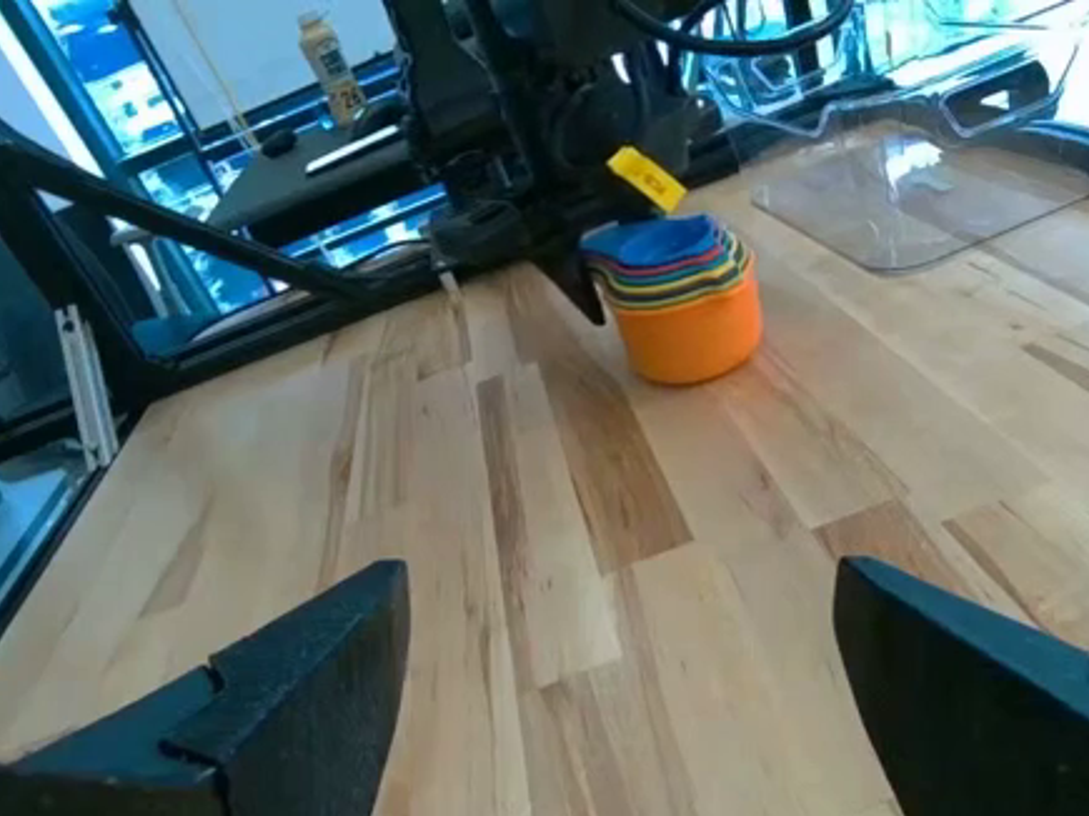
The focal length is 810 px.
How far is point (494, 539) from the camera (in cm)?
40.2
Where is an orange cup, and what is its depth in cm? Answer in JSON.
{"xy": [692, 341], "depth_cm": 43.8}
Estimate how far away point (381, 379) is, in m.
0.615
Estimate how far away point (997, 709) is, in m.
0.073
